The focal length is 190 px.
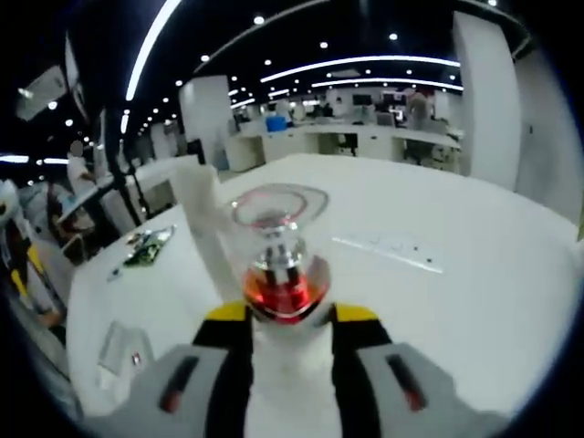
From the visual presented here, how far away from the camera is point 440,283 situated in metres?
0.19

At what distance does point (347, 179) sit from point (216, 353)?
22.89 inches

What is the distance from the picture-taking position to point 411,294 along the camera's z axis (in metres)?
0.19

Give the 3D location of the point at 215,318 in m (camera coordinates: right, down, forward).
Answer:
(-0.040, 0.052, 0.084)

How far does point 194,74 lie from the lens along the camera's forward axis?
3192 millimetres

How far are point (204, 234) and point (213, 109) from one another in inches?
190.32

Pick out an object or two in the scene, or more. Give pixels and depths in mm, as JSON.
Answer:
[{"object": "tube", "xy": [208, 226], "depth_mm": 106}]

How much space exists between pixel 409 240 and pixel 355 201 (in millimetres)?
176

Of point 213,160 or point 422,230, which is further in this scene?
point 213,160

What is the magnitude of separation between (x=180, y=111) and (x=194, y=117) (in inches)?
30.19

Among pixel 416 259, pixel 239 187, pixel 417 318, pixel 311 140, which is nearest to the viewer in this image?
pixel 417 318

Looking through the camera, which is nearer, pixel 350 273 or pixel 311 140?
pixel 350 273

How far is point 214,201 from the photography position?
0.10 metres

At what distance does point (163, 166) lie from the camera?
5.595ft

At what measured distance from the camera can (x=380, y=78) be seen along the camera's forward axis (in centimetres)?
359.5

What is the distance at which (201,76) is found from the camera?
3.33 metres

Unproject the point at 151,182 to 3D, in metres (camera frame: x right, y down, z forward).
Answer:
(-1.385, -0.348, 1.479)

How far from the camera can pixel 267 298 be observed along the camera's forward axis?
0.08m
